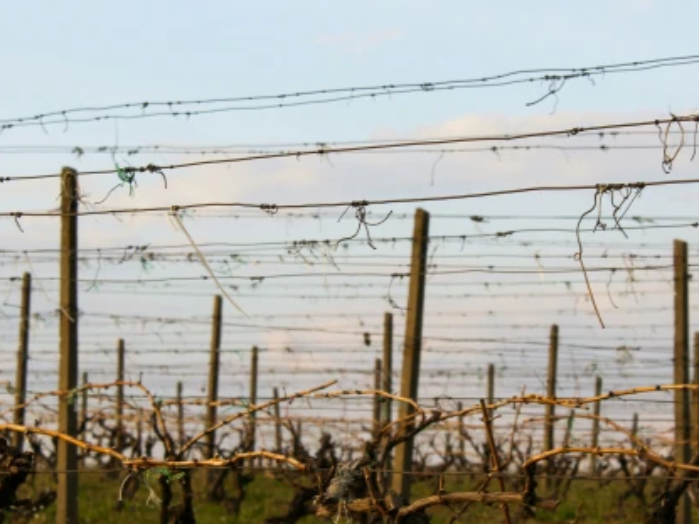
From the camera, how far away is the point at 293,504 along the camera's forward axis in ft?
42.5

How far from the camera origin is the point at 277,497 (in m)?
16.6

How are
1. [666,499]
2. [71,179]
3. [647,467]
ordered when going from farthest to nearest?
1. [647,467]
2. [71,179]
3. [666,499]

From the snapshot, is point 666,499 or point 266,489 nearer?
point 666,499

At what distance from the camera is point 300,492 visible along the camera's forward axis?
13.0m

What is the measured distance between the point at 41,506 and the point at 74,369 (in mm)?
3566

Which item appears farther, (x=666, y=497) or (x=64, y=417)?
(x=64, y=417)

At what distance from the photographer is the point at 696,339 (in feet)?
53.9

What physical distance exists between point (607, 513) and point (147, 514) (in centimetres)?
563

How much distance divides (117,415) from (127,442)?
953cm

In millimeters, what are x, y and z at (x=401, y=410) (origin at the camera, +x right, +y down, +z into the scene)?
(433, 1228, 10908)

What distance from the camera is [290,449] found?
54.6ft

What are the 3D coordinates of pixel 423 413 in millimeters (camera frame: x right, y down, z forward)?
(296, 605, 5256)

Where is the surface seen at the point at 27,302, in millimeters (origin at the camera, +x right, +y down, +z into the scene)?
(-3713, 468, 15361)

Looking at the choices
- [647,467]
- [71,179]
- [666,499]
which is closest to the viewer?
[666,499]

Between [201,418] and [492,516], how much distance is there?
152 inches

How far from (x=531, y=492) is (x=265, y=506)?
11.0 m

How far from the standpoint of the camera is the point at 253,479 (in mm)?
18631

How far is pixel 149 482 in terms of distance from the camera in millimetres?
5867

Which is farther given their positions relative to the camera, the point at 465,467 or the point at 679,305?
the point at 465,467

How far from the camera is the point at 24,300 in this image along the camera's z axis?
15512 millimetres

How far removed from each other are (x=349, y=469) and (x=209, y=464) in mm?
563

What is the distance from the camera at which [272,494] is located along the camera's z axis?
55.6 feet
